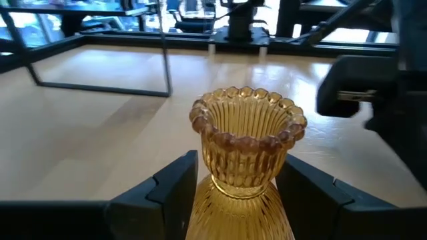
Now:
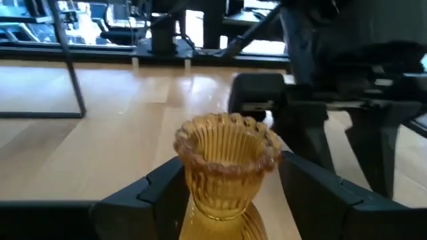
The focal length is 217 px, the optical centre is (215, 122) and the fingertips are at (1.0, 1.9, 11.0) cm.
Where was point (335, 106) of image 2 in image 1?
out of view
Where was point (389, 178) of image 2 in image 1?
out of view
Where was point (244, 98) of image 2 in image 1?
[344, 85]
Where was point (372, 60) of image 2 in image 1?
out of view
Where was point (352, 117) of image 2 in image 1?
out of view
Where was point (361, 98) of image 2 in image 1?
out of view
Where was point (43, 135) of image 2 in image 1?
[138, 110]
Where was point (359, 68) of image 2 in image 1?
out of view
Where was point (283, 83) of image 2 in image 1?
[396, 68]
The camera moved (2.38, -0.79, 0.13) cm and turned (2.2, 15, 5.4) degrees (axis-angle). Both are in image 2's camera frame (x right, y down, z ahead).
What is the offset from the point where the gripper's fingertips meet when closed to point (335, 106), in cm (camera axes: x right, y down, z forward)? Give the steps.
Same point in image 1: out of view, so can't triangulate
Estimated depth: about 19.1 cm
Right of the camera = (x - centre x) * depth / focal length = (335 - 215) * 19.1 / 217 = 10.6 cm
Down from the camera = (y - centre y) * depth / focal length = (106 - 122) * 19.1 / 217 = -1.4 cm
Offset = (right, down, depth) - fingertips = (10.6, -1.4, 19.1) - (1.0, 1.9, 11.0) = (9.6, -3.3, 8.1) cm
Between the fingers? no
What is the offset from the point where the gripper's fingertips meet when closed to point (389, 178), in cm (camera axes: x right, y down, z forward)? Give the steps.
Same point in image 1: out of view, so can't triangulate
Estimated depth: about 17.0 cm
Right of the camera: about 13.8 cm
Down from the camera: about 4.4 cm
Offset = (right, down, depth) - fingertips = (13.8, 4.4, 17.0) - (1.0, 1.9, 11.0) = (12.8, 2.5, 6.0) cm
Between the fingers? no
